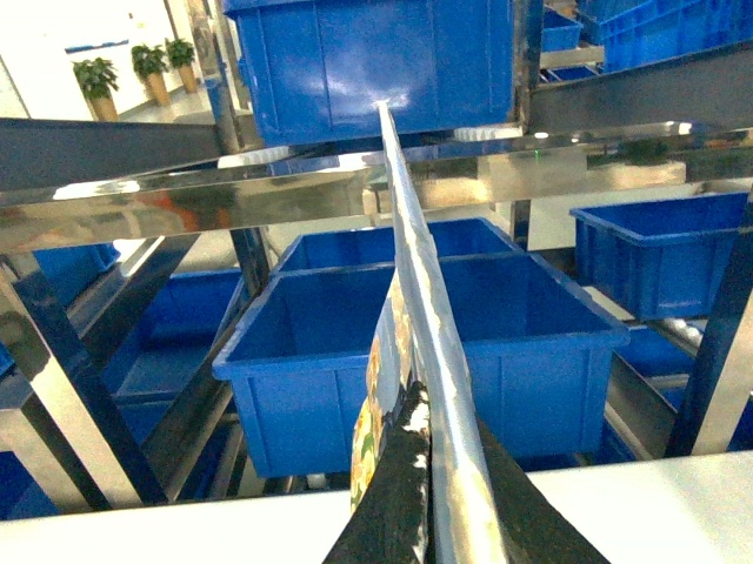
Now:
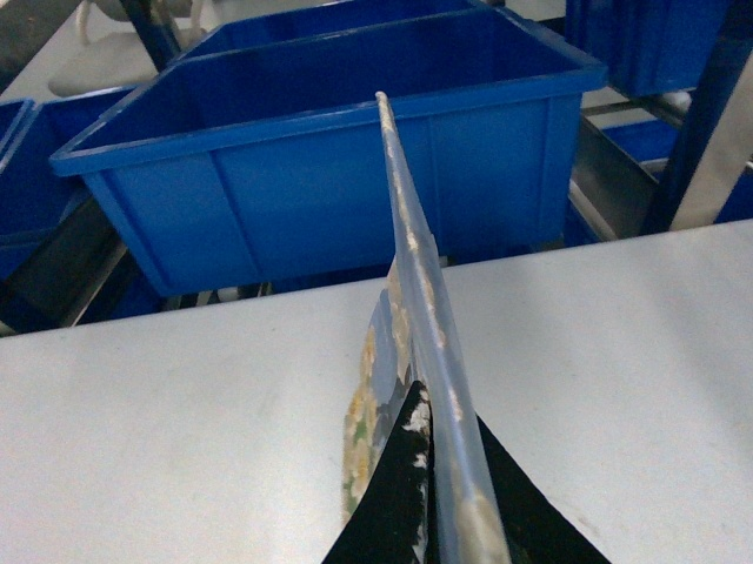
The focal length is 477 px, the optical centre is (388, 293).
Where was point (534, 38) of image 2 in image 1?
[569, 293]
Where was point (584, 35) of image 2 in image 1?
[592, 267]
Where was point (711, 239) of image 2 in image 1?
[726, 464]
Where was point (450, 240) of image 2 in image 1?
[509, 446]
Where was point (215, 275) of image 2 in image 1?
[312, 464]
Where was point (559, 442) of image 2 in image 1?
out of view
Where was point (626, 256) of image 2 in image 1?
[660, 475]
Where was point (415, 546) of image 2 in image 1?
on the gripper
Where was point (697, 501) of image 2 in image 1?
out of view
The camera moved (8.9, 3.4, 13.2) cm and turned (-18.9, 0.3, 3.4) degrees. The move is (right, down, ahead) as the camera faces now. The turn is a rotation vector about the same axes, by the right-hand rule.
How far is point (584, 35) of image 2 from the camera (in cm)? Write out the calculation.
Match in image 1: (592, 267)
Lens distortion: small
Corrected for the turn = (592, 267) rotated by (18.9, -0.3, -3.4) degrees = (599, 87)
Shift in y = 87 - 35 = 52 px
Pixels from centre = 87 - 293 = -206 px
Depth = (focal length · move down - pixels from centre · move ahead) / shift = (477 · 3.4 - (-206) · 13.2) / 52 = (1621.8 - (-2719.2)) / 52 = 4341 / 52 = 83.5 cm
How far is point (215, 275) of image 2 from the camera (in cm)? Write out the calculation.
Match in image 1: (312, 464)
Lens distortion: small
Corrected for the turn = (312, 464) rotated by (18.9, -0.3, -3.4) degrees = (319, 304)
Shift in x = 319 - 215 = 104 px
Pixels from centre = 319 - 388 = -69 px
Depth = (focal length · move right - pixels from centre · move ahead) / shift = (477 · 8.9 - (-69) · 13.2) / 104 = (4245.3 - (-910.8)) / 104 = 5156.1 / 104 = 49.6 cm
